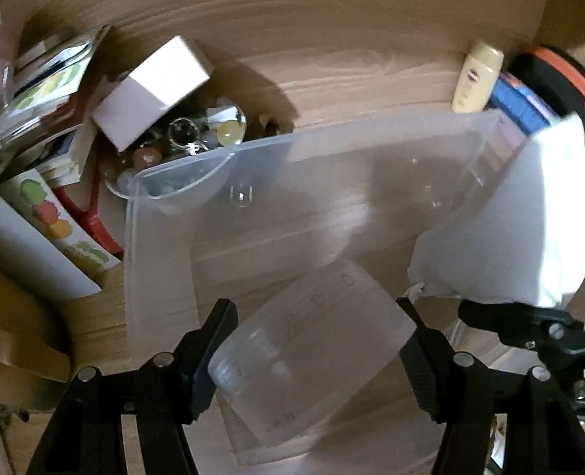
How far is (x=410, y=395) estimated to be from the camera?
0.14 meters

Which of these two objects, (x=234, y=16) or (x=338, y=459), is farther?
(x=234, y=16)

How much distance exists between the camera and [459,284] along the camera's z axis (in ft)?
0.34

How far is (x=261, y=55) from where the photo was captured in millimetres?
198

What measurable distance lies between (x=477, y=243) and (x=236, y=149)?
0.12 meters

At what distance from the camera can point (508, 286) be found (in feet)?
0.28

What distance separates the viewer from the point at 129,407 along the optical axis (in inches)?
2.51

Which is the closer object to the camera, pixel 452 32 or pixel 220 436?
pixel 220 436

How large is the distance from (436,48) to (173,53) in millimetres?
264

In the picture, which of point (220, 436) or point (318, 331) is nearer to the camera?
point (318, 331)

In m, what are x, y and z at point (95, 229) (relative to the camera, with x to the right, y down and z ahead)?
(-0.125, -0.004, 0.149)

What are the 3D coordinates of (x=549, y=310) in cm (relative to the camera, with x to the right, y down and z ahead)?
(9.9, 3.0, 7.4)

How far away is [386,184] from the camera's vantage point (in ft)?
0.66

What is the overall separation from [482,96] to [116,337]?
40.8cm

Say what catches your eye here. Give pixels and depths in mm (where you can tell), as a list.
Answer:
- orange-rimmed black case (569,84)
- cream bottle (476,75): 224 mm
- clear plastic bin (167,228)
- translucent plastic cup (314,362): 72 mm
- mask (513,228): 82 mm
- pale box (153,94): 132 mm

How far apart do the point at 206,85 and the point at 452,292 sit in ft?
0.75

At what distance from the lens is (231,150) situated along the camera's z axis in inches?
5.34

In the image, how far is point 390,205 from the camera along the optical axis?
8.22 inches
